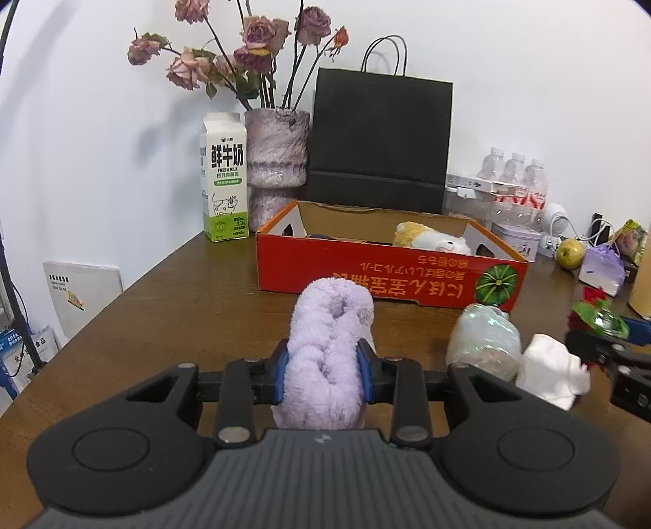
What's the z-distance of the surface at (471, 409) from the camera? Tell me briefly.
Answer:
The distance from the camera to the surface at (471, 409) is 6.6cm.
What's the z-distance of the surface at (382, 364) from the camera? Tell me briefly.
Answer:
The distance from the camera to the surface at (382, 364) is 11.0cm.
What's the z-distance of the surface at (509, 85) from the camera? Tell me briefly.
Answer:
The distance from the camera to the surface at (509, 85) is 51.6cm.
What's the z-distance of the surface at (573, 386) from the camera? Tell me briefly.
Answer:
The distance from the camera to the surface at (573, 386) is 18.7cm.
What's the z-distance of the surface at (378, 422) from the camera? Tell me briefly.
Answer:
The distance from the camera to the surface at (378, 422) is 18.5cm.
